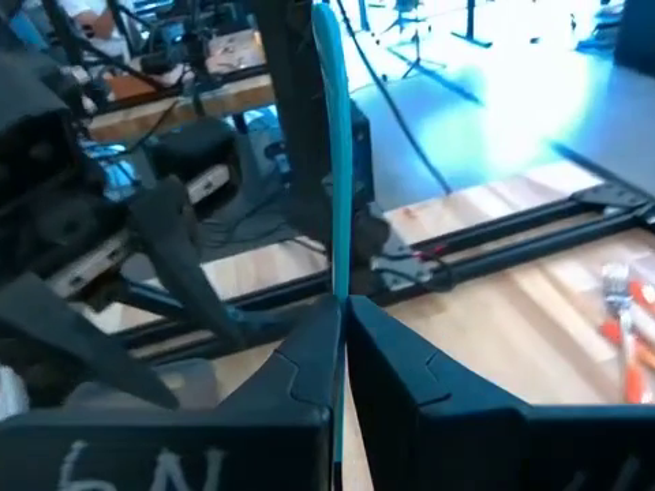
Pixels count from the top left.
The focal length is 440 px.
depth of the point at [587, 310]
Roughly 48 cm

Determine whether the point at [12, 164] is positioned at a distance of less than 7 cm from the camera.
No

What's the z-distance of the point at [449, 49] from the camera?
Roughly 410 cm

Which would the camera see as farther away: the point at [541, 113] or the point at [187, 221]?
The point at [541, 113]

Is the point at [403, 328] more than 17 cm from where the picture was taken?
No

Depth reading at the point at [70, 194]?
Roughly 19 cm

